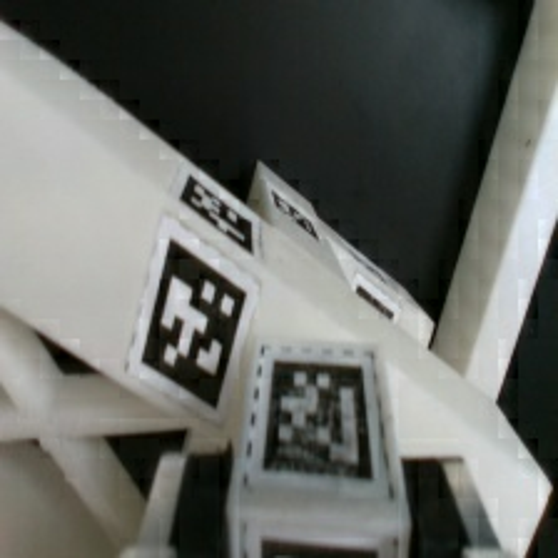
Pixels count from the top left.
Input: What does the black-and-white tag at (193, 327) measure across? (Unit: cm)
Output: 2.7
